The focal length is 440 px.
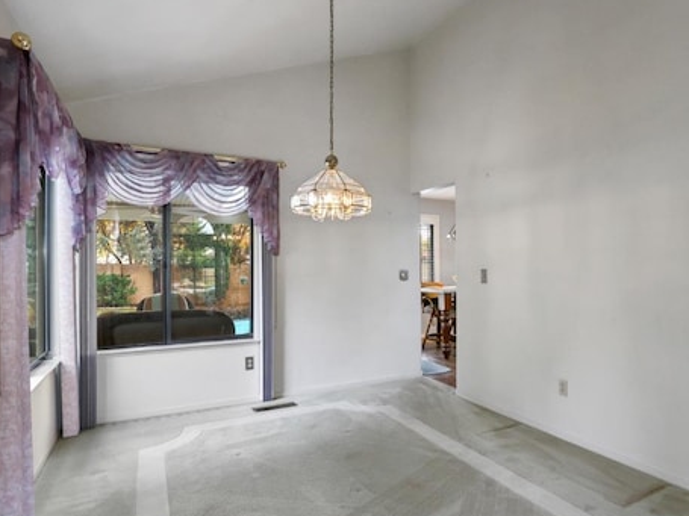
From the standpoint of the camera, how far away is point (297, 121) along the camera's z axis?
4.67 m

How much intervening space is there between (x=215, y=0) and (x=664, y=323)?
344 cm

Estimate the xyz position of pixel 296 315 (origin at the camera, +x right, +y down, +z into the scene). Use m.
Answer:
(-0.49, 0.61, 4.62)

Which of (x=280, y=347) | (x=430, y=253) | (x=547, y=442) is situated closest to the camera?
(x=547, y=442)

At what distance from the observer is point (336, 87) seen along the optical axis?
4.91 metres

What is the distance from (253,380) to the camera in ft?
14.3

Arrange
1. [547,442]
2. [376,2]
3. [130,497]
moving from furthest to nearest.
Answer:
[376,2] → [547,442] → [130,497]

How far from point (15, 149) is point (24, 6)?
833 mm

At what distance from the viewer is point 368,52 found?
499 cm

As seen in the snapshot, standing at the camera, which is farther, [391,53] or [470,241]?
[391,53]

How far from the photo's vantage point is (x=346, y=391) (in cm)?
466

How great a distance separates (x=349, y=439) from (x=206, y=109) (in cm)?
321

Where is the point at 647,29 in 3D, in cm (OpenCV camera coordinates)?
(193, -145, 277)

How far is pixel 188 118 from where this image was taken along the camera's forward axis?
166 inches

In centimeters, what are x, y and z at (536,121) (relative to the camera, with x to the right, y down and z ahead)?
(158, -111, 358)

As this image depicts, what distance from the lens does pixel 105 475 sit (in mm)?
2897

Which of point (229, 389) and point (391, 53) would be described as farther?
point (391, 53)

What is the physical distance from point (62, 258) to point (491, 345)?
366cm

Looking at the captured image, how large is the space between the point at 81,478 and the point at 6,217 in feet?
5.81

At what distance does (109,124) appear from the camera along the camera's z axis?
3935mm

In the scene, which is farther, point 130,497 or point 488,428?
point 488,428

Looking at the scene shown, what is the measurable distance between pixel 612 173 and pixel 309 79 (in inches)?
122

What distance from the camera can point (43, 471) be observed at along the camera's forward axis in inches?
118
